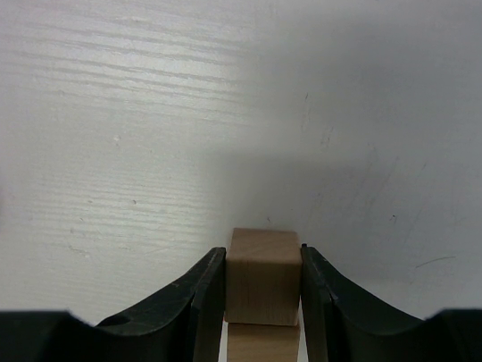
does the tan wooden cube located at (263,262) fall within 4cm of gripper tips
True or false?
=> True.
